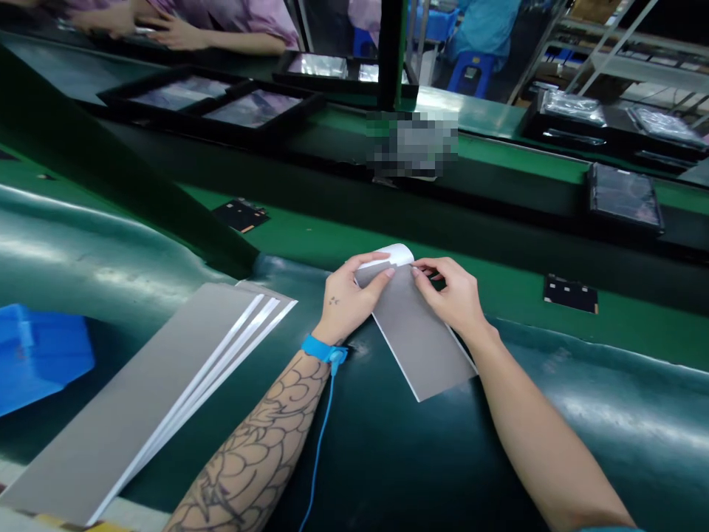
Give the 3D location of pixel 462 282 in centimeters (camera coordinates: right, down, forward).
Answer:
(14.0, 2.9, 27.7)

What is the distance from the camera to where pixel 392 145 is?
21.77 inches

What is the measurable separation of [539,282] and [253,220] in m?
0.54

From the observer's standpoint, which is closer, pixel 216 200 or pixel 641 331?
pixel 641 331

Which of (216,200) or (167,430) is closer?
(167,430)

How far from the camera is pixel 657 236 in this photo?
37.7 cm

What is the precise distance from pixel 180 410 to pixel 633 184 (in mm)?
974

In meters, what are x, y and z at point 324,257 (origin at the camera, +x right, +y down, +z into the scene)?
(-0.045, -0.019, 0.403)

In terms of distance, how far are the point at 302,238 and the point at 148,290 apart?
236 mm

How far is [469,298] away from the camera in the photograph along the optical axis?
0.899 feet

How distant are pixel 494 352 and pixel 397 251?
0.21 meters

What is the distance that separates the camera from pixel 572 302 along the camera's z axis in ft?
1.05

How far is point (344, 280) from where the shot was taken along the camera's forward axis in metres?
0.30

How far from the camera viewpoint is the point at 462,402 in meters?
0.28

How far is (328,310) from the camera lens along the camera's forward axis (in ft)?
0.97

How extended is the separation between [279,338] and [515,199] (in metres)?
0.58

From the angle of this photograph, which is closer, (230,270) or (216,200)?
(230,270)

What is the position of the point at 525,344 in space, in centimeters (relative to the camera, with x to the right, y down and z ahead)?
(25.0, 15.6, 29.4)

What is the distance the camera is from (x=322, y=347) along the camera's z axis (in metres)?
0.28

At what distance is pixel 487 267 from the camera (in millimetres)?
373

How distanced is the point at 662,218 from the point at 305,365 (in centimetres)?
76.4
